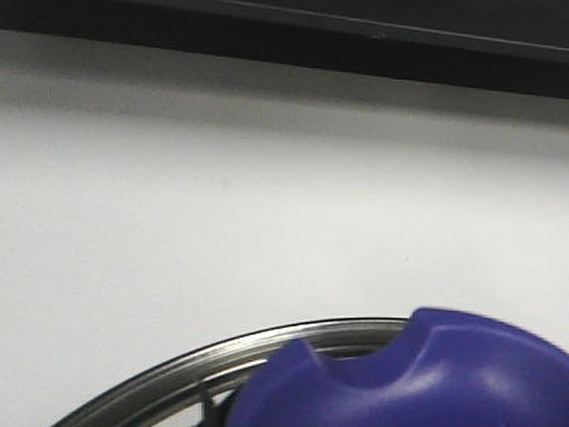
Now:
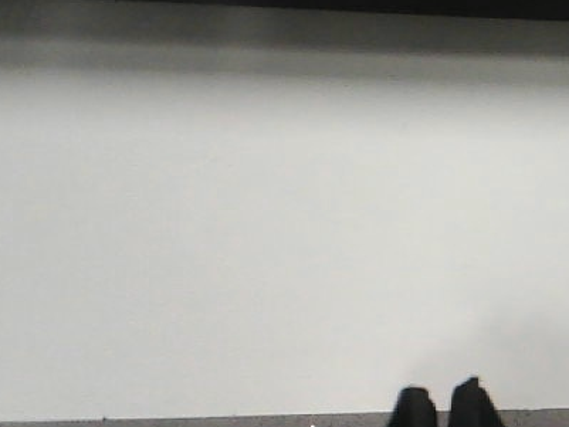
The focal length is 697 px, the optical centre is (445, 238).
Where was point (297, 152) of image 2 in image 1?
[79, 212]
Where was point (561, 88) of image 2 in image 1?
[435, 153]
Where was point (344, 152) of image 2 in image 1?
[147, 215]
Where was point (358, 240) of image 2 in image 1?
[165, 324]
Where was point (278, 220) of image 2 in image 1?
[52, 297]
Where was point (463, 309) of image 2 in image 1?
hidden
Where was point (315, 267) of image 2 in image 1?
[105, 356]
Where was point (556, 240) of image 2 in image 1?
hidden
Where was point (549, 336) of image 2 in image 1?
out of view
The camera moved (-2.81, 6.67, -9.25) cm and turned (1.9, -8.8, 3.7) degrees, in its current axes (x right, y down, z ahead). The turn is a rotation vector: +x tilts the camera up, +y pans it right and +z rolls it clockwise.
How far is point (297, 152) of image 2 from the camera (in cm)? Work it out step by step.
Same point in image 1: (79, 212)
Lens distortion: small
Corrected for the turn = (79, 212) rotated by (-1.9, 8.8, -3.7) degrees = (206, 255)
Parallax in y = 255 − 152 = 103 px
Pixels from centre = 255 − 238 = 17 px
Depth = (focal length × move down − pixels from centre × move ahead) / parallax = (697 × 6.67 − 17 × (-9.25)) / 103 = (4648.99 − (-157.25)) / 103 = 4806.24 / 103 = 46.7 cm
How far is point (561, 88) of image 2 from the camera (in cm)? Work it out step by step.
Same point in image 1: (435, 153)
Lens distortion: small
Corrected for the turn = (435, 153) rotated by (-1.9, 8.8, -3.7) degrees = (538, 173)
Parallax in y = 173 − 88 = 85 px
Pixels from centre = 173 − 238 = -65 px
Depth = (focal length × move down − pixels from centre × move ahead) / parallax = (697 × 6.67 − (-65) × (-9.25)) / 85 = (4648.99 − 601.25) / 85 = 4047.74 / 85 = 47.6 cm
